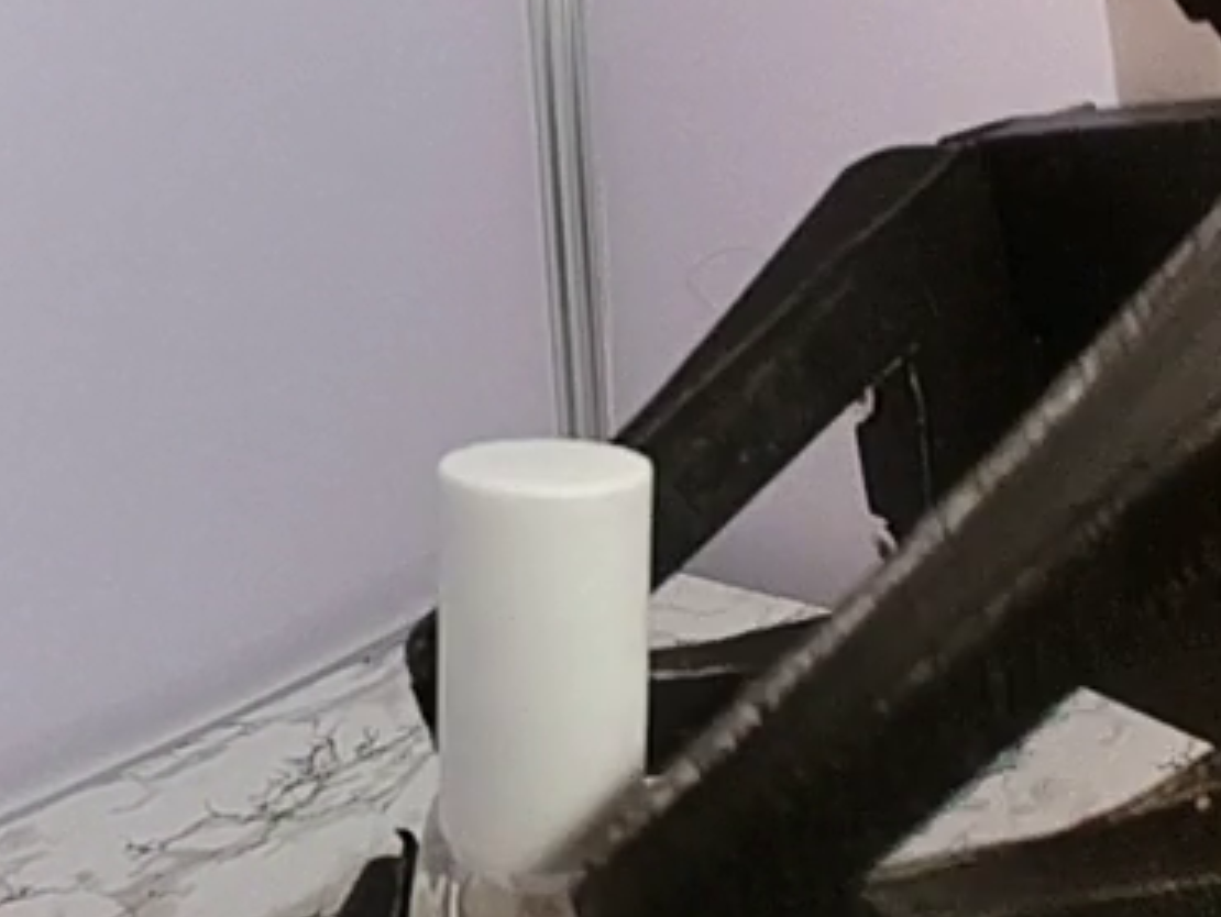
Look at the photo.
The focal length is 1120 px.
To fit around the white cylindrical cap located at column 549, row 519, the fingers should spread 15 millimeters.
